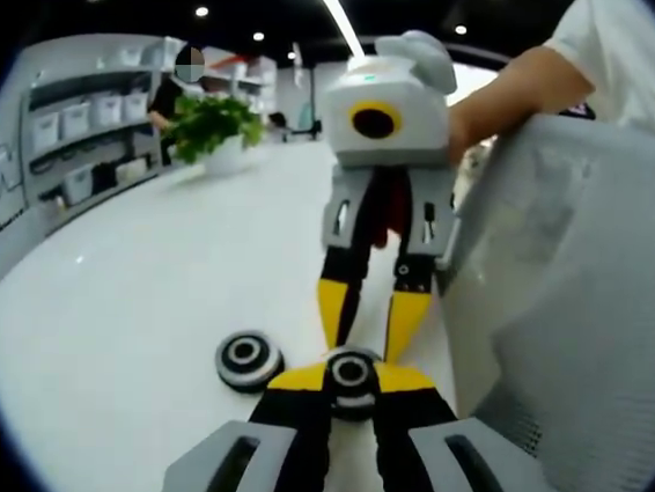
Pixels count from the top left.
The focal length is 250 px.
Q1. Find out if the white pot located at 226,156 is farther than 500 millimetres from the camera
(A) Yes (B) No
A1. A

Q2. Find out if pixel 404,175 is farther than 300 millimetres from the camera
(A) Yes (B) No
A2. B

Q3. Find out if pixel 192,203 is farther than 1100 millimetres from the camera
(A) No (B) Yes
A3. A

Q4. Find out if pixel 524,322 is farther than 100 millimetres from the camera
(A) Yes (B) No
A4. A

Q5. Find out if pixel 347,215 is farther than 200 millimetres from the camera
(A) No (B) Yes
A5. A

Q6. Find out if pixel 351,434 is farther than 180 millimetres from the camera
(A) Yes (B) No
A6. B

